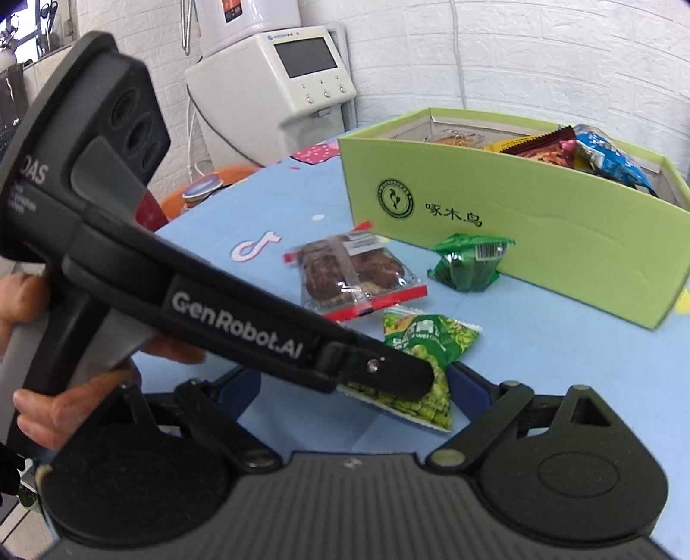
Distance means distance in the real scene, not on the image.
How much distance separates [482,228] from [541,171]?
0.06 meters

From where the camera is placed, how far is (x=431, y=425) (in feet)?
0.45

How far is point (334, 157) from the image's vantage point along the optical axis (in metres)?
0.50

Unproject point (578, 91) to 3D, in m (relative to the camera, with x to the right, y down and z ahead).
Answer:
(0.425, -0.376, 0.415)

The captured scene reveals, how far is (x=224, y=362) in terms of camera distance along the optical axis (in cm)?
20.1

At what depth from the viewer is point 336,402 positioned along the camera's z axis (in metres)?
0.17

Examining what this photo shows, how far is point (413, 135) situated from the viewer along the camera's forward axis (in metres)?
0.32

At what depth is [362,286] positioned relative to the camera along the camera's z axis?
0.19 meters

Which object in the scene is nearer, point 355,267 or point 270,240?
point 355,267

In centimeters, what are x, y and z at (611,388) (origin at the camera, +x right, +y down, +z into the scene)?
(14.8, 5.8, 13.5)

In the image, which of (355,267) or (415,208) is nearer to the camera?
(355,267)

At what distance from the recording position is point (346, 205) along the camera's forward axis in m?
0.35

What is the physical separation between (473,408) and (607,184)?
0.14m

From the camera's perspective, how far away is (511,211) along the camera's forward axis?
188 mm

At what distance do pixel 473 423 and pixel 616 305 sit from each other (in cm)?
17.8

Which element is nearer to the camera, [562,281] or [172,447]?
[172,447]

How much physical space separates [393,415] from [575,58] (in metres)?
0.67

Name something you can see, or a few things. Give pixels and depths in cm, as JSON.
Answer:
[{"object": "green snack box", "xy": [538, 228], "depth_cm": 18.1}, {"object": "white appliance", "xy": [276, 90], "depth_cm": 57.7}, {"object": "dark green packet", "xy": [469, 262], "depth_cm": 19.3}]
